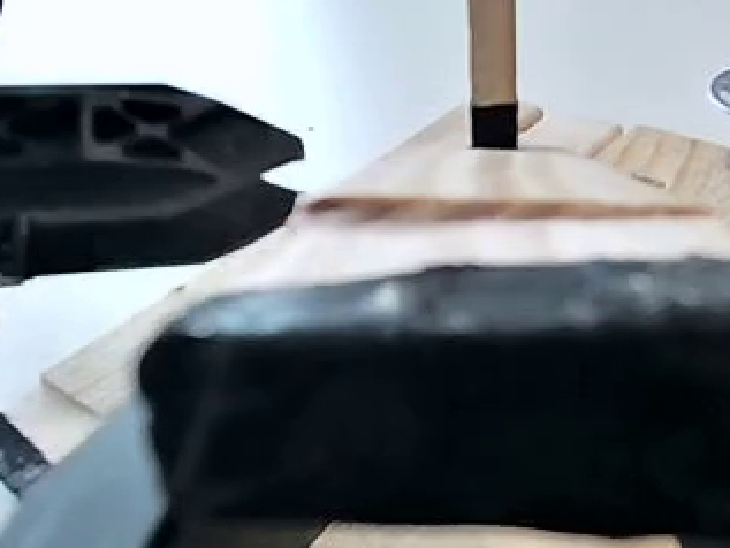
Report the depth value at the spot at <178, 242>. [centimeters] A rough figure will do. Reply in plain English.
The camera is separated from the spot at <178, 242> by 19 centimeters.
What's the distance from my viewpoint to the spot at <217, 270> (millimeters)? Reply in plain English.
In this image, the depth of the spot at <217, 270> is roughly 253 millimeters.
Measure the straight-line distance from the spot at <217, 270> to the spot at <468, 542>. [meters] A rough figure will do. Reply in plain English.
Between the spot at <217, 270> and the spot at <468, 542>, the distance is 0.14 meters.
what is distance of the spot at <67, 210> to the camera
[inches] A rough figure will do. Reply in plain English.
The distance between the lens and the spot at <67, 210> is 7 inches.
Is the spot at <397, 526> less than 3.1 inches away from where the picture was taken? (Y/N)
Y
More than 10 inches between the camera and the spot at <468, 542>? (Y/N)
N
